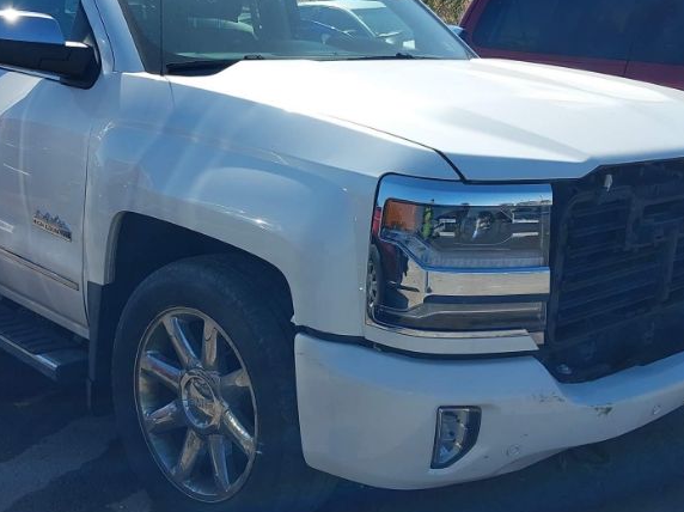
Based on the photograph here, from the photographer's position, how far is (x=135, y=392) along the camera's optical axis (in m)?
3.47

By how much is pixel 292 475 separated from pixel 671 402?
1.18m

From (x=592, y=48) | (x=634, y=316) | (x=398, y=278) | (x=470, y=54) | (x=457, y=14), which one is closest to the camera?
(x=398, y=278)

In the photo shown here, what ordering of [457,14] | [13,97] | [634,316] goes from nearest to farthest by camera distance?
[634,316] → [13,97] → [457,14]

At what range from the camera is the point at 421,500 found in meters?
3.72

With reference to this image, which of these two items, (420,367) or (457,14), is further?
(457,14)

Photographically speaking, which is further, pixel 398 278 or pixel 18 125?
pixel 18 125

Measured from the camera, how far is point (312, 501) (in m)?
3.13

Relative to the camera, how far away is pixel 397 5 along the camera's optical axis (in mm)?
4796

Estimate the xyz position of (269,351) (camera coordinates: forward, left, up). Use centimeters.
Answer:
(295, 21, -27)

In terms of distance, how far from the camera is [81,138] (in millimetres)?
3504

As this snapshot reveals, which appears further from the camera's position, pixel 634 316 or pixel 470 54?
pixel 470 54

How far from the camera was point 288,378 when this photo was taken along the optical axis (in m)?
2.94

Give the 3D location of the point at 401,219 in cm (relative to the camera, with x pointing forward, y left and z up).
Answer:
(270, -15, 9)

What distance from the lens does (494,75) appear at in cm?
379

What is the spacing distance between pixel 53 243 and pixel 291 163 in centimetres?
125

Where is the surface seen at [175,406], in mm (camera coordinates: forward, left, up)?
(3376, 545, -490)

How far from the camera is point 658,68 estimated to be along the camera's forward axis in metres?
6.76

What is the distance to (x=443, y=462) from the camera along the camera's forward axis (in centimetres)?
282

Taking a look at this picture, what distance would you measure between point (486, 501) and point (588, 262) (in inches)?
44.8

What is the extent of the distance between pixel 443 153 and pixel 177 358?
3.87ft

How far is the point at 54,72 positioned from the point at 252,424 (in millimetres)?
1415

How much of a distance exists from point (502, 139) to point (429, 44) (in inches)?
70.0
